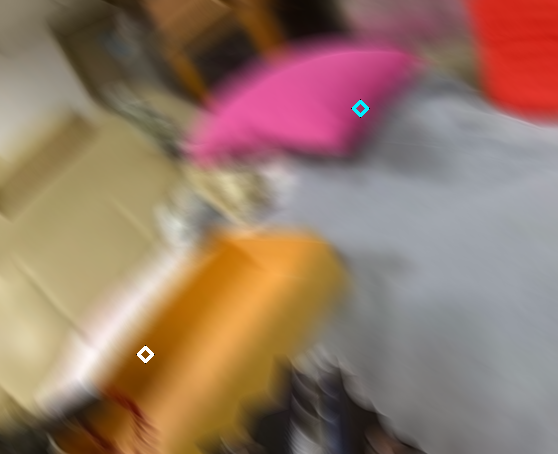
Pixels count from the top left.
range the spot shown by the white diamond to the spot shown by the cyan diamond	18 in.
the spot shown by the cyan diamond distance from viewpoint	20 in.
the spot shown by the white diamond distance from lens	16 in.
